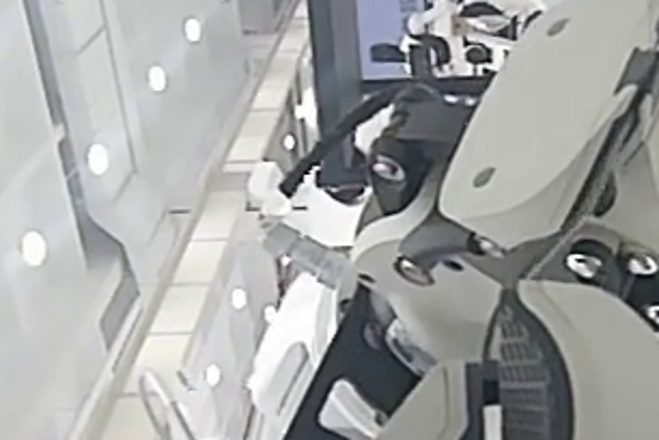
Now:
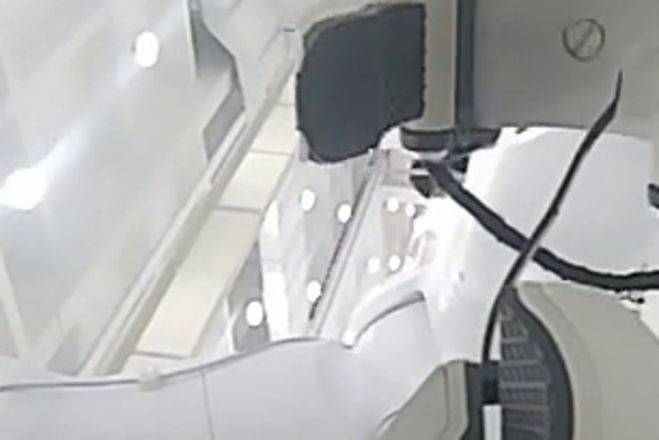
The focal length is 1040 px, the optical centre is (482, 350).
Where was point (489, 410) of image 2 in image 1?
on the gripper
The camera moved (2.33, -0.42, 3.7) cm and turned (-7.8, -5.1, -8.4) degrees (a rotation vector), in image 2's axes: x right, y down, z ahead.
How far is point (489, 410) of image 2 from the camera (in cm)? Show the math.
In image 1: it moves with the camera, so can't triangulate
Depth by eye ≈ 11.8 cm
